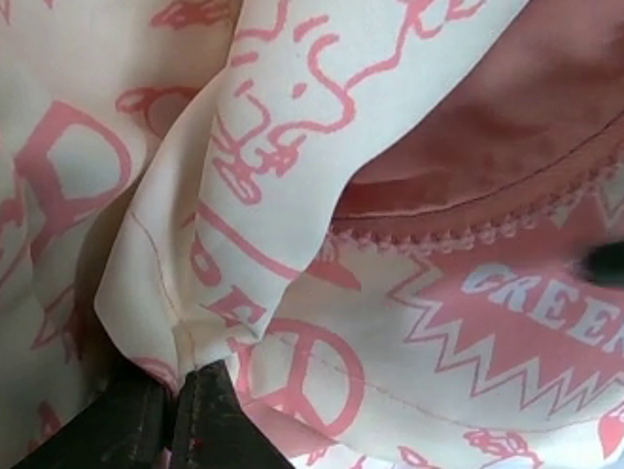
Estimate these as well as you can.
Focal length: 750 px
Comparing how far point (294,10) and point (589,163) are from the camera, the nearer is point (294,10).
Comparing how far point (377,312) and point (242,231) are from the camera, the nearer is point (242,231).
The camera is separated from point (433,454) by 6.6 inches.
The range from the camera to point (352,362) is 6.2 inches.
Along the camera's viewing axis, point (441,451) is 6.6 inches out.
